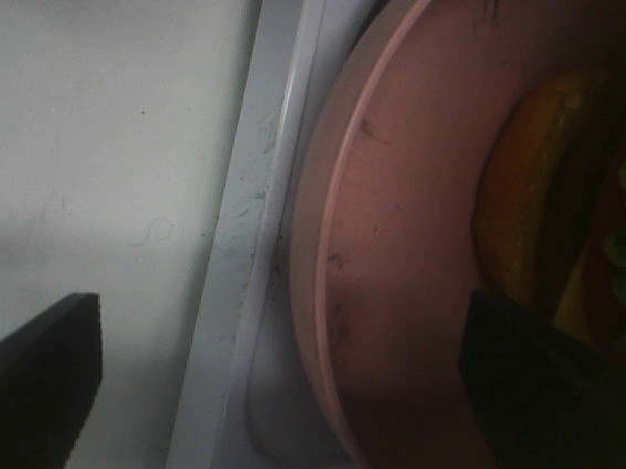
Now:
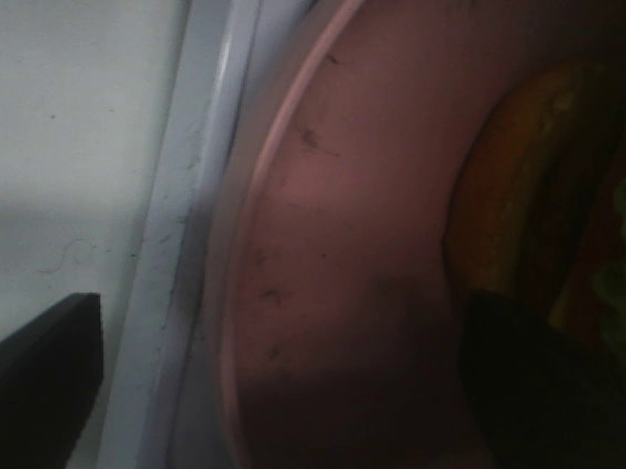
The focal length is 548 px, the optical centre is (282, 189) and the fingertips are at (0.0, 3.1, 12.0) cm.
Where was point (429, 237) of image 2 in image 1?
[461, 218]
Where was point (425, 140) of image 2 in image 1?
[461, 132]
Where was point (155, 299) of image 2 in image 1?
[236, 263]
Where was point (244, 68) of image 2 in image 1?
[310, 69]
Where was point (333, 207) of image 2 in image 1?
[386, 187]
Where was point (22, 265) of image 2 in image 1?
[116, 238]
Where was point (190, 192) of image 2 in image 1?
[267, 172]
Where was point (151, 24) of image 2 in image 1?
[221, 37]
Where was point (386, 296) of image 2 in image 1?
[428, 268]
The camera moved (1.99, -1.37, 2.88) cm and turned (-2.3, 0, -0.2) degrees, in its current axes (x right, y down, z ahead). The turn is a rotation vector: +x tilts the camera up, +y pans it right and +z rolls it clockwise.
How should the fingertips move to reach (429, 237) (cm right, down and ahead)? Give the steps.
Match in image 1: (461, 218)
Lens distortion: small
Without the rotation = (461, 218) rotated by (2.3, 0, 0.2) degrees = (461, 197)
Shift in y = 197 − 237 = -40 px
Pixels from centre = 197 − 189 = 8 px
Depth = (focal length × move down − pixels from centre × move ahead) ÷ shift = (548 × (-1.37) − 8 × 2.88) ÷ (-40) = (-750.76 − 23.04) ÷ (-40) = -773.8 ÷ (-40) = 19.3 cm
Right of the camera = (x − centre x) × depth ÷ focal length = (429 − 282) × 19.3 ÷ 548 = 5.2 cm
Down from the camera = (y − centre y) × depth ÷ focal length = (237 − 189) × 19.3 ÷ 548 = 1.7 cm
Offset = (right, down, depth) − fingertips = (5.2, 1.7, 19.3) − (0.0, 3.1, 12.0) = (5.2, -1.4, 7.3) cm
Between the fingers? no
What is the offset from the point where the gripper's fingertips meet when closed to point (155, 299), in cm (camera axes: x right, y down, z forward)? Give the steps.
Match in image 1: (236, 263)
Lens distortion: small
Without the rotation = (236, 263) rotated by (2.3, 0, 0.2) degrees = (236, 241)
Shift in x = 236 − 155 = 81 px
Pixels from centre = 236 − 282 = -46 px
Depth = (focal length × move right − pixels from centre × move ahead) ÷ shift = (548 × 1.99 − (-46) × 2.88) ÷ 81 = (1090.52 − (-132.48)) ÷ 81 = 1223 ÷ 81 = 15.1 cm
Right of the camera = (x − centre x) × depth ÷ focal length = (155 − 282) × 15.1 ÷ 548 = -3.5 cm
Down from the camera = (y − centre y) × depth ÷ focal length = (299 − 189) × 15.1 ÷ 548 = 3.0 cm
Offset = (right, down, depth) − fingertips = (-3.5, 3.0, 15.1) − (0.0, 3.1, 12.0) = (-3.5, -0.1, 3.1) cm
Between the fingers? no
